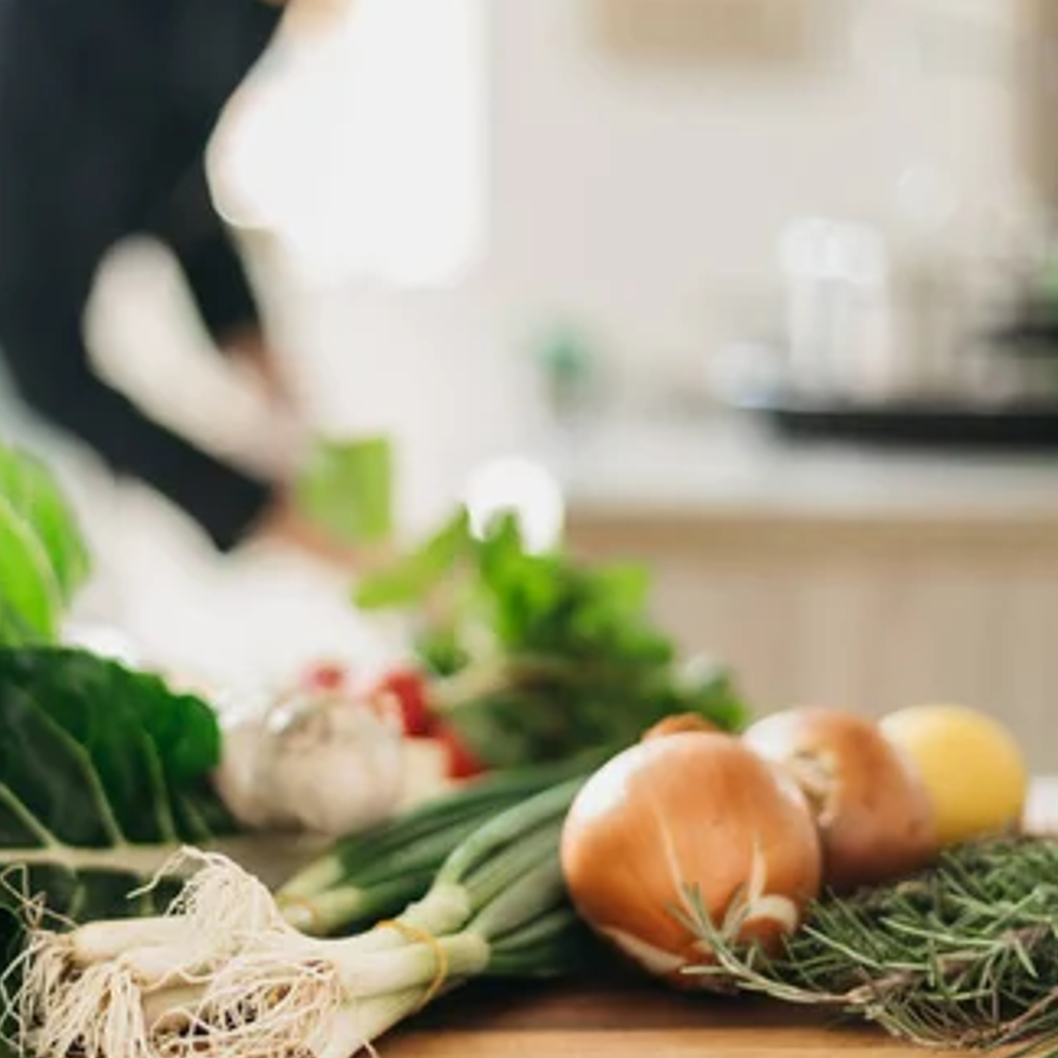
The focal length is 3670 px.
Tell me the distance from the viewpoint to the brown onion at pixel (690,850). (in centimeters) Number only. 117.6
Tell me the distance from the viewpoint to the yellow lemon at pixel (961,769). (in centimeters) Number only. 133.7
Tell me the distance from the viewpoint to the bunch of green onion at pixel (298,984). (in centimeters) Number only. 110.1
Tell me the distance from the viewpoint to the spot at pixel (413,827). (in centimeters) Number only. 128.2
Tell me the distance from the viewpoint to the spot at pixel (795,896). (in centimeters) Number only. 119.0
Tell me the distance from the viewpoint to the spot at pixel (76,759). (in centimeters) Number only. 124.2
